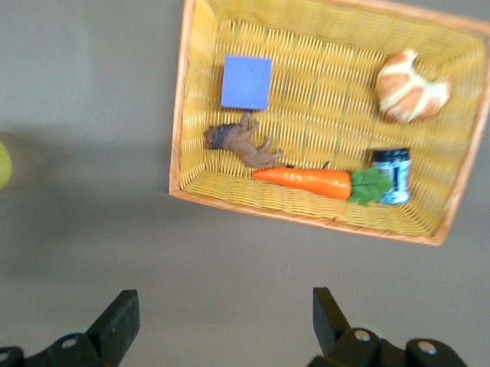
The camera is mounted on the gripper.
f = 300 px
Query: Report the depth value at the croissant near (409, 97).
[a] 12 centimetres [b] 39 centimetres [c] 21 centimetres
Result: b
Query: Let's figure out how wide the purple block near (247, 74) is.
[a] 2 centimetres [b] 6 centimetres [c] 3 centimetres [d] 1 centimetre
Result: b
